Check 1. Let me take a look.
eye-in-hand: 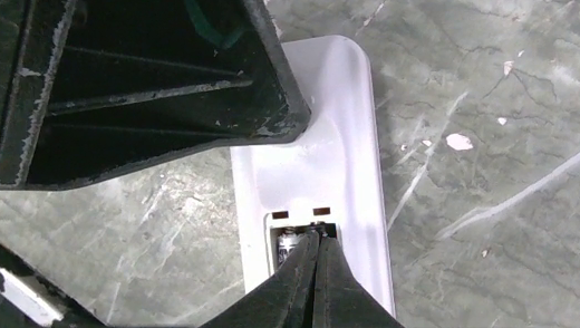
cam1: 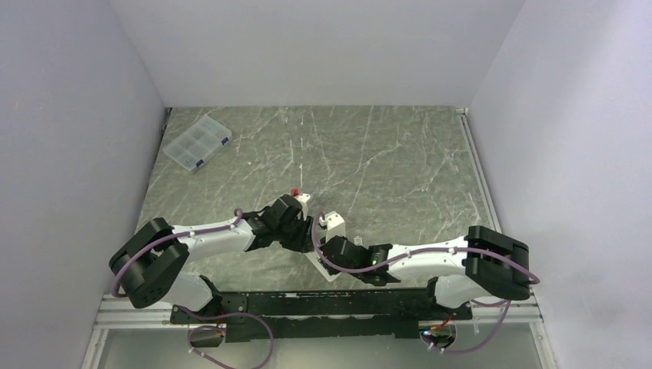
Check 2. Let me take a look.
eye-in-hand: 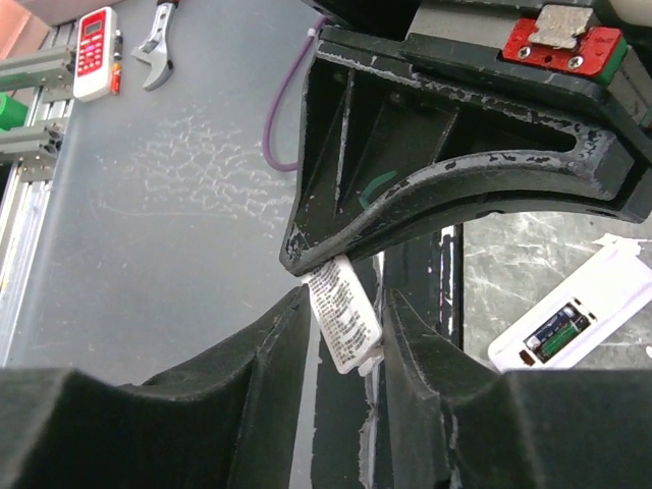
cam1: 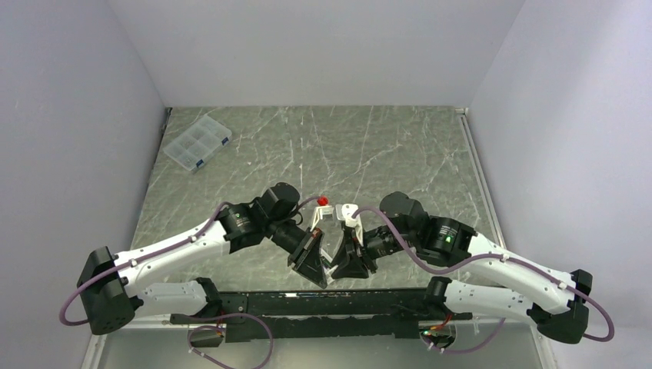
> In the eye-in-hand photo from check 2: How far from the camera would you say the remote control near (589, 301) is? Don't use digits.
thirty-one centimetres
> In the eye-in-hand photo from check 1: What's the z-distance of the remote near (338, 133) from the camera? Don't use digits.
fifteen centimetres
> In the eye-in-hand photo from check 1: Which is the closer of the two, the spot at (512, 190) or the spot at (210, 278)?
the spot at (512, 190)
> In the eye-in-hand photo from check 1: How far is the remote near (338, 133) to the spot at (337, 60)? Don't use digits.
two centimetres
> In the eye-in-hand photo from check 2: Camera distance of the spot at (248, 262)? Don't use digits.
forty-four centimetres
